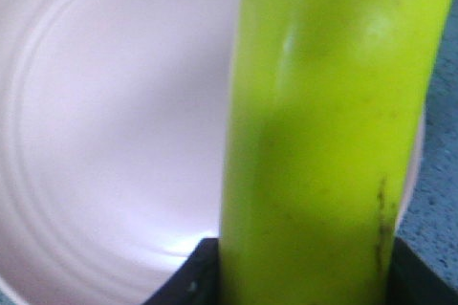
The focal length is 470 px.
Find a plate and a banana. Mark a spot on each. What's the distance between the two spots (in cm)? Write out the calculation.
Plate: pixel (113, 41), depth ≈ 20.8 cm
Banana: pixel (340, 28), depth ≈ 8.3 cm
Difference across the image ≈ 9.3 cm
Depth difference = 20.8 − 8.3 = 12.5 cm
Total distance = √(difference across the image² + depth difference²) = √(9.3² + 12.5²) = 15.6 cm
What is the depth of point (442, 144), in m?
0.230
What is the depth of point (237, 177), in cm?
9.5
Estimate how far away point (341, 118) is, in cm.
8.5
